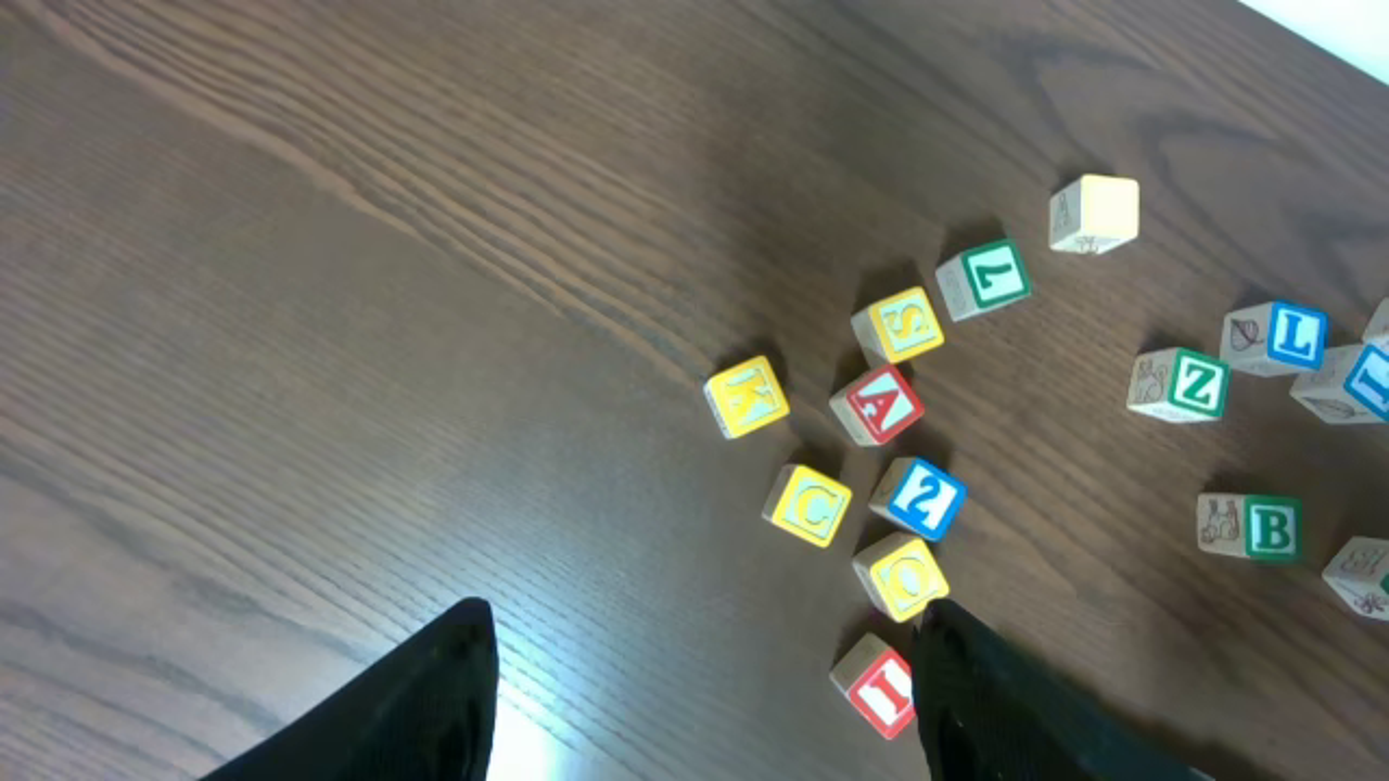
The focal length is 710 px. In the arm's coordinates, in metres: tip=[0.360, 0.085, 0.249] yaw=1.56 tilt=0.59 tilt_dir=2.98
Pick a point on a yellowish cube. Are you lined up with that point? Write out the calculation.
Yellowish cube: pixel (899, 333)
Spot straight below the gripper: (645, 522)
Error right in the picture ≈ 0.119 m
Error up in the picture ≈ 0.091 m
Picture right, in the arm's axes = (cos(yaw), sin(yaw)) = (cos(1.56), sin(1.56)) = (0.011, 1.000)
Picture up, in the arm's axes = (-sin(yaw), cos(yaw)) = (-1.000, 0.011)
Move = error right × picture right + error up × picture up = 0.119 × (0.011, 1.000) + 0.091 × (-1.000, 0.011) = (-0.090, 0.120) m
New position = tip + move = (0.360, 0.085) + (-0.090, 0.120) = (0.270, 0.205) m
Distance to move = √((-0.090)² + 0.120²) = 0.150 m
Lined up (within 0.02 m)? 0.150 ≥ 0.02, so no
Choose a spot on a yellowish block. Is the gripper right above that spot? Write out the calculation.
Yellowish block: pixel (895, 565)
Spot straight below the gripper: (645, 522)
Error right in the picture ≈ 0.115 m
Error up in the picture ≈ -0.018 m
Picture right, in the arm's axes = (cos(yaw), sin(yaw)) = (cos(1.56), sin(1.56)) = (0.011, 1.000)
Picture up, in the arm's axes = (-sin(yaw), cos(yaw)) = (-1.000, 0.011)
Move = error right × picture right + error up × picture up = 0.115 × (0.011, 1.000) + (-0.018) × (-1.000, 0.011) = (0.019, 0.115) m
New position = tip + move = (0.360, 0.085) + (0.019, 0.115) = (0.379, 0.200) m
Distance to move = √(0.019² + 0.115²) = 0.117 m
Lined up (within 0.02 m)? 0.117 ≥ 0.02, so no
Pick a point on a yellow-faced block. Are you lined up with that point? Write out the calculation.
Yellow-faced block: pixel (745, 398)
Spot straight below the gripper: (645, 522)
Error right in the picture ≈ 0.044 m
Error up in the picture ≈ 0.059 m
Picture right, in the arm's axes = (cos(yaw), sin(yaw)) = (cos(1.56), sin(1.56)) = (0.011, 1.000)
Picture up, in the arm's axes = (-sin(yaw), cos(yaw)) = (-1.000, 0.011)
Move = error right × picture right + error up × picture up = 0.044 × (0.011, 1.000) + 0.059 × (-1.000, 0.011) = (-0.059, 0.045) m
New position = tip + move = (0.360, 0.085) + (-0.059, 0.045) = (0.301, 0.130) m
Distance to move = √((-0.059)² + 0.045²) = 0.074 m
Lined up (within 0.02 m)? 0.074 ≥ 0.02, so no
